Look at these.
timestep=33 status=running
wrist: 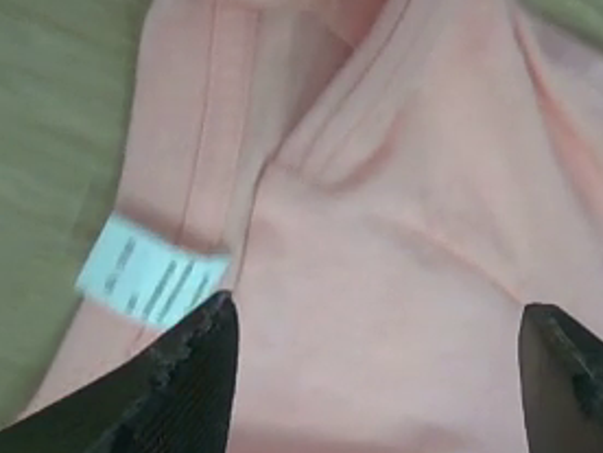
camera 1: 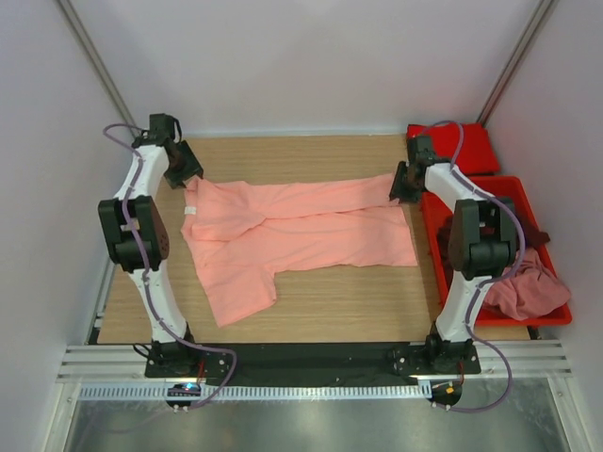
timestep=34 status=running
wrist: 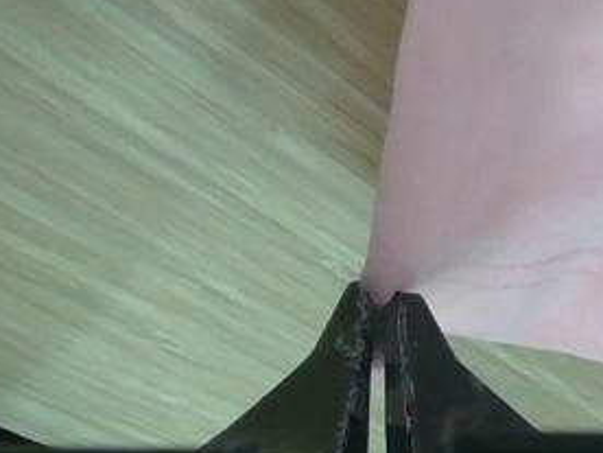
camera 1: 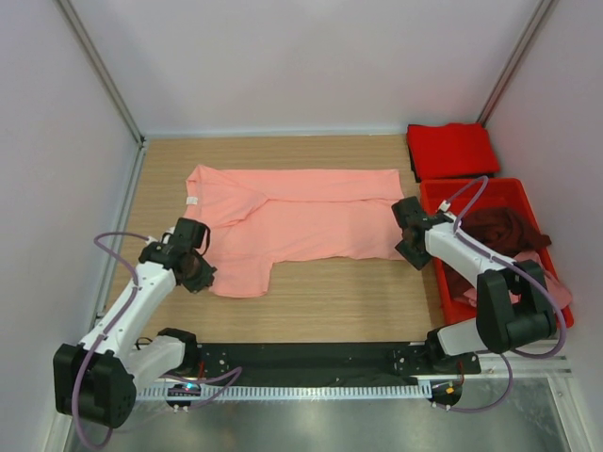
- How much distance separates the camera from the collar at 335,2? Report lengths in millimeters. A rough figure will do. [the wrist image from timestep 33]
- Estimated at 209 millimeters.
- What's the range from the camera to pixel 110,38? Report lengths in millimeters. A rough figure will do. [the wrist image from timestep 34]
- Close to 187 millimeters.
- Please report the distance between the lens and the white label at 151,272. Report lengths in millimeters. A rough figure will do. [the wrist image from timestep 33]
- It's 227 millimeters away.
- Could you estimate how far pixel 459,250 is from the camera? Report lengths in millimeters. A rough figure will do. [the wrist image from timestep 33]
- Pixel 459,250 sits about 241 millimeters away.
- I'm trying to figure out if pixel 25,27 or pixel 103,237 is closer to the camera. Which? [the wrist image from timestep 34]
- pixel 25,27
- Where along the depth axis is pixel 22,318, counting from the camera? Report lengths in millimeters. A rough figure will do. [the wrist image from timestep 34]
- Depth: 227 millimeters.
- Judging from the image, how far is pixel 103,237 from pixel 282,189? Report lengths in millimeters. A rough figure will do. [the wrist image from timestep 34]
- About 45 millimeters, straight-line.
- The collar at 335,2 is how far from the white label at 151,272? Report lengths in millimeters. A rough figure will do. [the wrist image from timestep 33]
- Roughly 83 millimeters in a straight line.
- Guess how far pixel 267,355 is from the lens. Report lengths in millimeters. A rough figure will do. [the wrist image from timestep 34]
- 237 millimeters from the camera.
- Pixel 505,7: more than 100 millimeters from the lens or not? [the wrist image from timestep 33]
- yes
